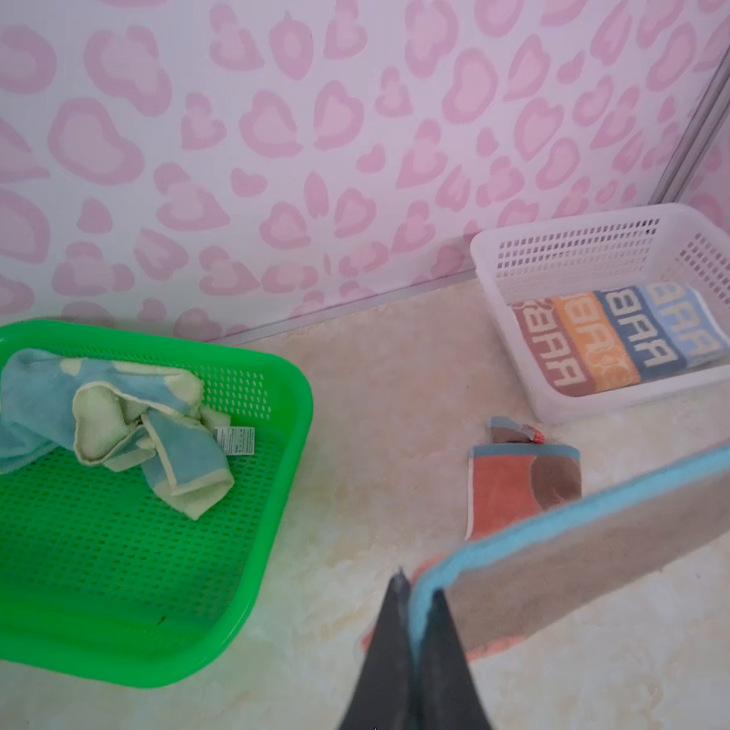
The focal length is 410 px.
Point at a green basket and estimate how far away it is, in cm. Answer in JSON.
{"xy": [43, 566], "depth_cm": 39.0}
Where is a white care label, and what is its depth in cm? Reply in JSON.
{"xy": [233, 437], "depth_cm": 45.7}
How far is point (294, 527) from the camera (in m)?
0.424
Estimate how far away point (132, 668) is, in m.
0.275
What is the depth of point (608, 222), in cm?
57.3
